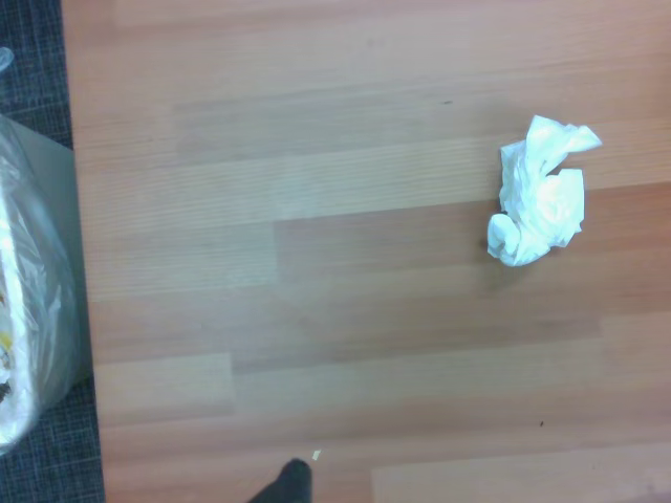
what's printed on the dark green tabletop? nothing, and it's brown wood-look
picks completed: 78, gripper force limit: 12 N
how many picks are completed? 78 picks
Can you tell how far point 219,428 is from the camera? 469 millimeters.
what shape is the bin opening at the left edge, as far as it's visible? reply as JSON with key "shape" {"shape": "rounded, partly cut off"}
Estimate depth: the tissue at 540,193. 428 millimeters.
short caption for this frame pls Crumpled tissue beside a lined bin
